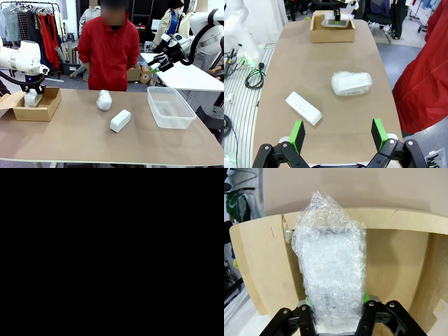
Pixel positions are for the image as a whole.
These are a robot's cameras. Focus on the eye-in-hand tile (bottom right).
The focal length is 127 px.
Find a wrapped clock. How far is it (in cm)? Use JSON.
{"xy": [331, 269], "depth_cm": 9.1}
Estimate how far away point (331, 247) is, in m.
0.087
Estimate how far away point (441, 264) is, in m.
0.132
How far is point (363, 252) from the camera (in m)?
0.091
